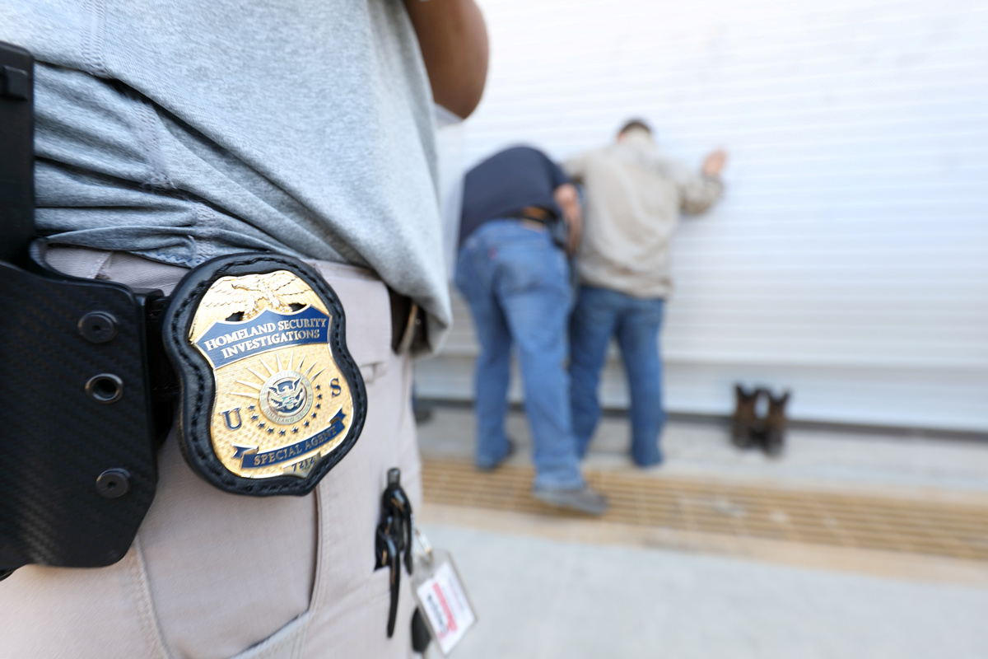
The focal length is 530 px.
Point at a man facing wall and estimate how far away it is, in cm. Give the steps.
Pixel: (628, 273)
Edges: (634, 460), (643, 123)
Span in the image = sqrt((643 - 634)^2 + (460 - 123)^2) = 337 px
Actual span: about 159.7 cm
Distance = focal length * actual span / span in the image = 530 * 159.7 / 337 = 251.2 cm
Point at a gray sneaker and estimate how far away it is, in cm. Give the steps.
Pixel: (573, 499)
Edges: (532, 492), (607, 504)
Span in the image = sqrt((607 - 532)^2 + (504 - 492)^2) = 76 px
Actual span: about 30.6 cm
Distance = focal length * actual span / span in the image = 530 * 30.6 / 76 = 213.4 cm
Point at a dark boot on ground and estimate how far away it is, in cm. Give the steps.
Pixel: (775, 425)
Edges: (771, 456), (779, 396)
Span in the image = sqrt((779 - 771)^2 + (456 - 396)^2) = 61 px
Actual span: about 30.3 cm
Distance = focal length * actual span / span in the image = 530 * 30.3 / 61 = 263.3 cm
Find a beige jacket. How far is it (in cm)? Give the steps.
Pixel: (634, 212)
Edges: (621, 292), (648, 135)
Span in the image = sqrt((648 - 621)^2 + (292 - 135)^2) = 159 px
Actual span: about 74.2 cm
Distance = focal length * actual span / span in the image = 530 * 74.2 / 159 = 247.3 cm
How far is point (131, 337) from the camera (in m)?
0.701
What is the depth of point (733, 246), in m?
2.599
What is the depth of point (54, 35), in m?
0.705
